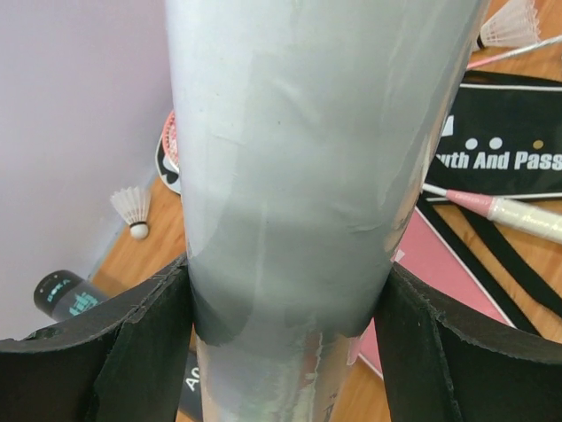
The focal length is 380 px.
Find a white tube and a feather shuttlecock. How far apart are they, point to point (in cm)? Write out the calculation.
White tube: at (315, 80), depth: about 6.4 cm
Feather shuttlecock: at (129, 199), depth: about 60.3 cm
Gap in the image plane: about 25.7 cm
Depth gap = 60.3 - 6.4 = 53.9 cm
Distance = sqrt(gap in the image plane^2 + depth gap^2) = sqrt(25.7^2 + 53.9^2) = 59.7 cm
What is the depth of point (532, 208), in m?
0.352
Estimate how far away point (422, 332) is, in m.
0.091
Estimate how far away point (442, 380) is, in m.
0.080
